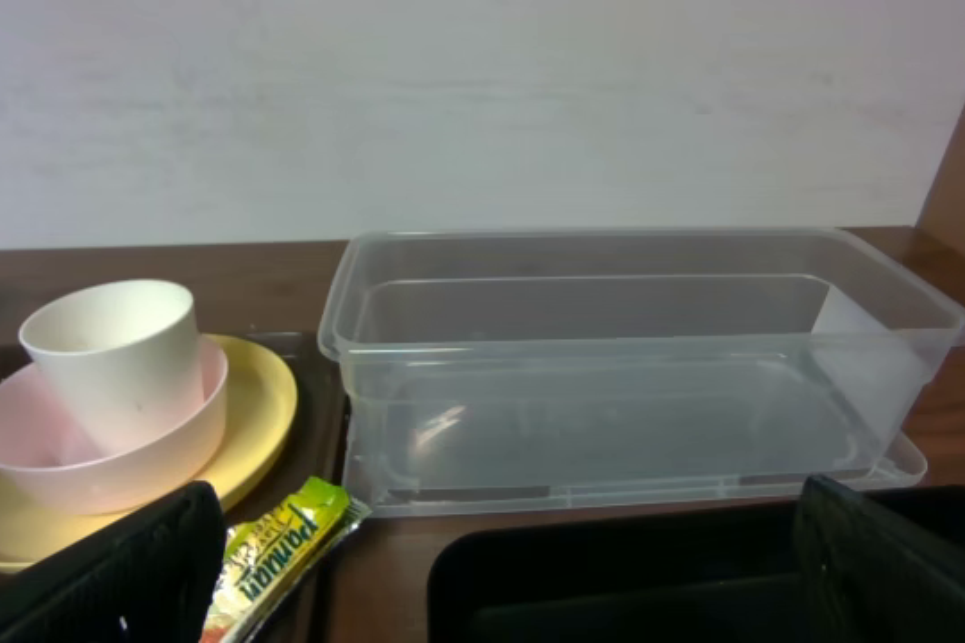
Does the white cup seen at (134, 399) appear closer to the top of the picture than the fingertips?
yes
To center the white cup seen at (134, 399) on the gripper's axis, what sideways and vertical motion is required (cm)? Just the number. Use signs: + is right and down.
(-18.3, 8.6)
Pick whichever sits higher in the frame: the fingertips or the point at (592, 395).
the point at (592, 395)
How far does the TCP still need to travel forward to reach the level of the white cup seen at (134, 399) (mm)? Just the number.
173
